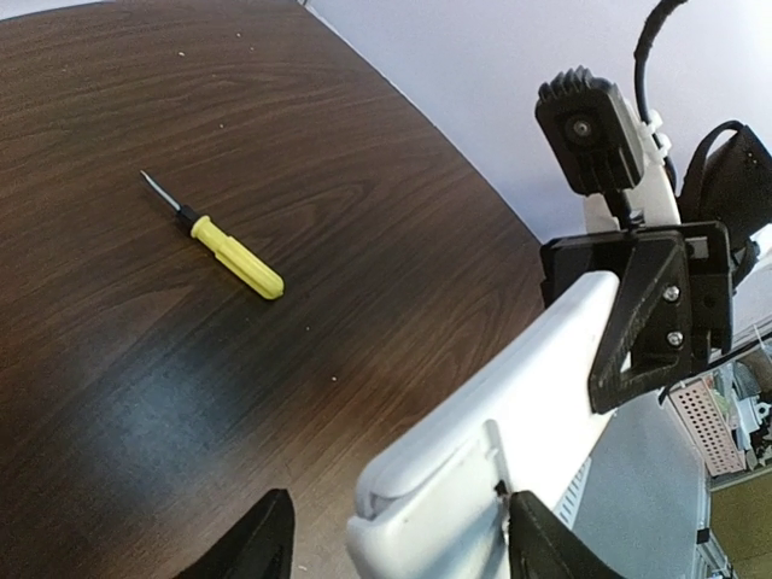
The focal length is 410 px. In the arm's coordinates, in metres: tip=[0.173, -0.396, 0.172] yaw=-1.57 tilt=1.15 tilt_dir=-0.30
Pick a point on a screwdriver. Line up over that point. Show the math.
Screwdriver: at (234, 256)
Where the gripper would land: (400, 511)
Gap right in the image ~ -0.047 m
Gap up in the image ~ 0.175 m
Image right, in the arm's axes = (cos(yaw), sin(yaw)) = (cos(-1.57), sin(-1.57)) = (0.001, -1.000)
Image up, in the arm's axes = (-sin(yaw), cos(yaw)) = (1.000, 0.001)
Move = gap right * image right + gap up * image up = -0.047 * (0.001, -1.000) + 0.175 * (1.000, 0.001) = (0.175, 0.047) m
Target = tip + move = (0.173, -0.396) + (0.175, 0.047) = (0.348, -0.349) m
Length of the move = sqrt(0.175**2 + 0.047**2) = 0.181 m
Lined up before moving (within 0.02 m)? 0.181 >= 0.02, so no
